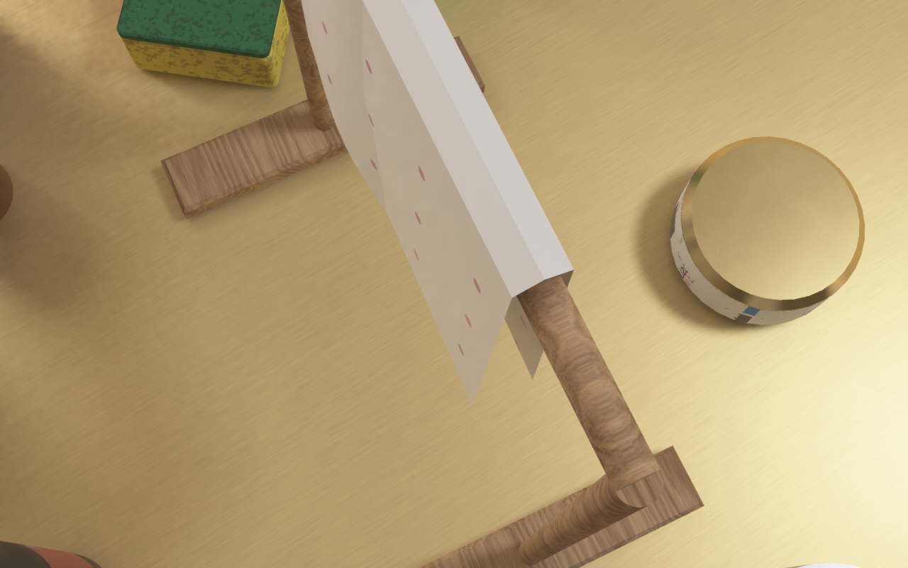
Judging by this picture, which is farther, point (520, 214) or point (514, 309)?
point (514, 309)

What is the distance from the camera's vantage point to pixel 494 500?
1.733ft

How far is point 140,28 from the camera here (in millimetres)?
548

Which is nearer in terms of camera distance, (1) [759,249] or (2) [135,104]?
(1) [759,249]

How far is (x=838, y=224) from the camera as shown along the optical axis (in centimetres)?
53.0

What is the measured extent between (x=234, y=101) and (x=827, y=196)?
0.954 feet

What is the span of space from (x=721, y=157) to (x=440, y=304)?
0.249 metres

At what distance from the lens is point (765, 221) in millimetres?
530

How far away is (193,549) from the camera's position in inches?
20.47

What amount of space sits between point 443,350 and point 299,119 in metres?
0.133

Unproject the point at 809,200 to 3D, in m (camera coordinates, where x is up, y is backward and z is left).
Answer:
(0.038, -0.533, -0.164)

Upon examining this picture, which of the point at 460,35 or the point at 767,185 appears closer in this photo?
the point at 767,185

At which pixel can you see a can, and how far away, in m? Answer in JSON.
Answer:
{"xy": [767, 231], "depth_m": 0.529}

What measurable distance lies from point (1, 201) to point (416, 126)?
35.5 cm

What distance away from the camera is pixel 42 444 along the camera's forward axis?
532 millimetres

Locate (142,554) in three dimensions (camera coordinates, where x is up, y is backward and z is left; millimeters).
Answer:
(-121, -519, 139)

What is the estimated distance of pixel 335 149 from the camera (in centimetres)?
56.4

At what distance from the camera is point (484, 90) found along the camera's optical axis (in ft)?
1.902
